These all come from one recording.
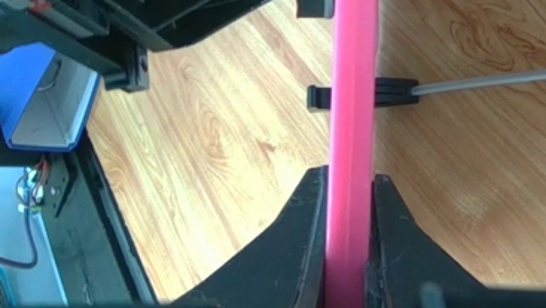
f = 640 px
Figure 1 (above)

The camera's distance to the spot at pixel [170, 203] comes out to 57.4 cm.
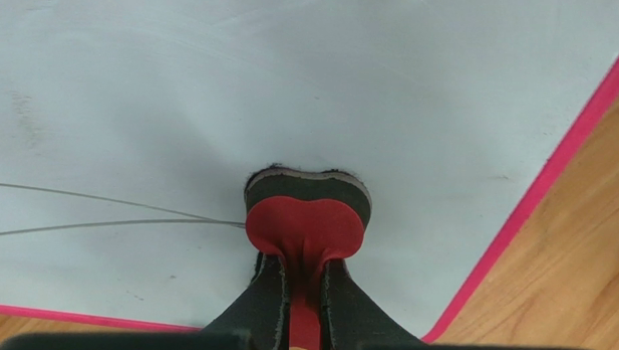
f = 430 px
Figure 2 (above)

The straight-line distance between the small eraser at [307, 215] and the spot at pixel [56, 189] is 8.6 cm.
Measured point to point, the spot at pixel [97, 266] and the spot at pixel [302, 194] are 9.3 cm apart.
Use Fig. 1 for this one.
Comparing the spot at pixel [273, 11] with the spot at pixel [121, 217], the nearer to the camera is the spot at pixel [273, 11].
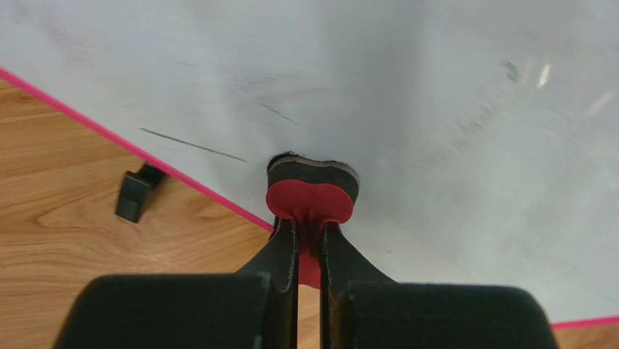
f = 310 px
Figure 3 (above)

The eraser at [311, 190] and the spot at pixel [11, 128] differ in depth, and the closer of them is the eraser at [311, 190].
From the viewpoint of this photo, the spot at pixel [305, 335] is 20.8 cm away.
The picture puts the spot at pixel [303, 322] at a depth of 20.8 cm.
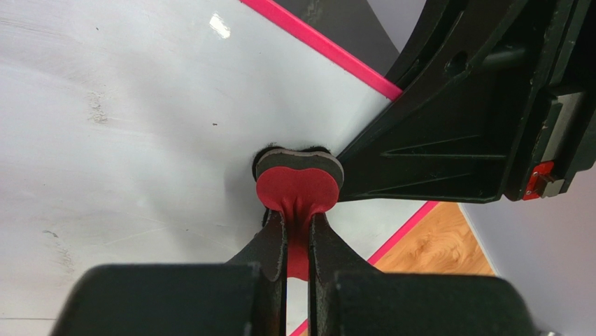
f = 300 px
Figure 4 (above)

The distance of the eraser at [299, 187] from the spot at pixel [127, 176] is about 7.4 cm.
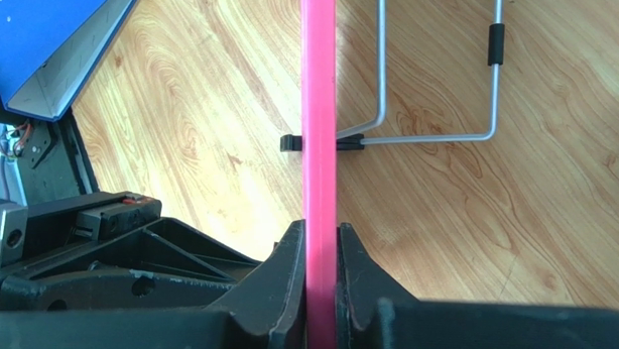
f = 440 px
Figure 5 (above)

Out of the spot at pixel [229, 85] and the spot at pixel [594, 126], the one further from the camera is the spot at pixel [229, 85].
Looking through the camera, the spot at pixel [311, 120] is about 9.8 cm away.
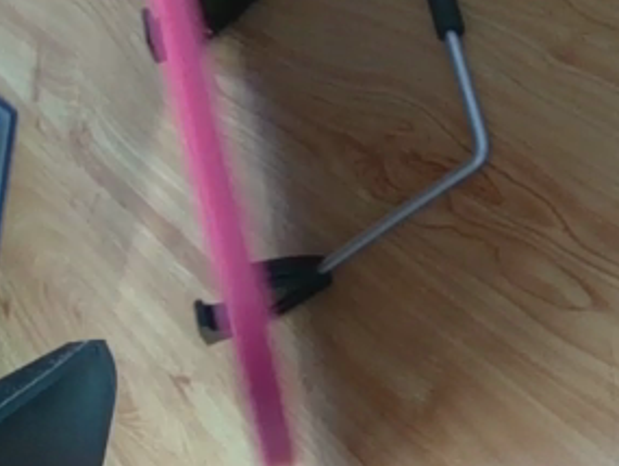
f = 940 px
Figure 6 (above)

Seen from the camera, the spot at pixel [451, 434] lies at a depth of 34.2 cm.
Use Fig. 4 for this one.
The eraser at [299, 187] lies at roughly 11.9 cm from the camera.
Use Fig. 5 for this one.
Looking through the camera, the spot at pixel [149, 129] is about 52.2 cm away.
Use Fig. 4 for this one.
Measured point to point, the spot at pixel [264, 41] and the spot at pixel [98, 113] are 6.8 cm apart.
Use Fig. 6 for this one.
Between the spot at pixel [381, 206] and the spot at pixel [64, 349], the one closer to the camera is the spot at pixel [64, 349].
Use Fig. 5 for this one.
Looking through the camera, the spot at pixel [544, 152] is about 28.0 cm away.
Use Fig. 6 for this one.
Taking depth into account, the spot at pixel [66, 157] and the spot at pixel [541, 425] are 41.8 cm apart.
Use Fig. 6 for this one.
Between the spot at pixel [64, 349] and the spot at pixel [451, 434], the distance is 22.7 cm.
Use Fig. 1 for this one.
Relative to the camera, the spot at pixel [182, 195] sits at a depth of 55.8 cm.
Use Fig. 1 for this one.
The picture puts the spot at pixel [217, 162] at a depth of 51.2 cm.
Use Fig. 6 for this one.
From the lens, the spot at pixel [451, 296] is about 34.5 cm away.
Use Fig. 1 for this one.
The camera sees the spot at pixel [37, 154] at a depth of 80.2 cm.
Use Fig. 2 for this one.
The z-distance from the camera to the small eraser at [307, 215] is 11.7 cm.
